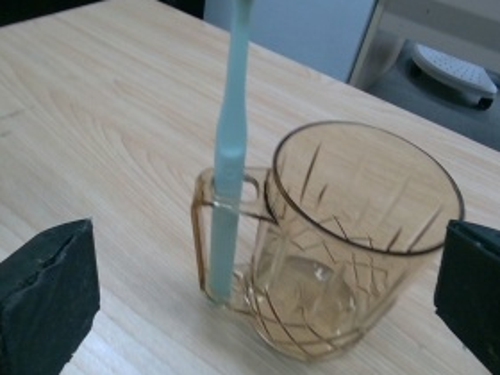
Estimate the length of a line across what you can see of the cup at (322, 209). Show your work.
Physical size: about 12.1 cm
Endpoints: (235, 309), (390, 132)
Size in the image = sqrt((390 - 235)^2 + (309 - 132)^2) = 235 px
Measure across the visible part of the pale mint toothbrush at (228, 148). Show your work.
Physical size: about 1.2 cm
Endpoints: (215, 148), (245, 150)
Size in the image = sqrt((245 - 215)^2 + (150 - 148)^2) = 30 px
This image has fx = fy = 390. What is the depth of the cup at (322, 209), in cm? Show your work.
Depth = focal length * physical size / size in the image = 390 * 12.1 / 235 = 20.1 cm
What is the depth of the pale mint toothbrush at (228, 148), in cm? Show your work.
Depth = focal length * physical size / size in the image = 390 * 1.2 / 30 = 15.6 cm
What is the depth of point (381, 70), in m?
1.804
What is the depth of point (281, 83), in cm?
41.3
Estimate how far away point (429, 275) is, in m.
0.255
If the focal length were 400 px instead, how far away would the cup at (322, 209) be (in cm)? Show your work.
Depth = focal length * physical size / size in the image = 400 * 12.1 / 235 = 20.6 cm
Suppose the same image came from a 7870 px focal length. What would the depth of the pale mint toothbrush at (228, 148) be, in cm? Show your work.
Depth = focal length * physical size / size in the image = 7870 * 1.2 / 30 = 314.8 cm
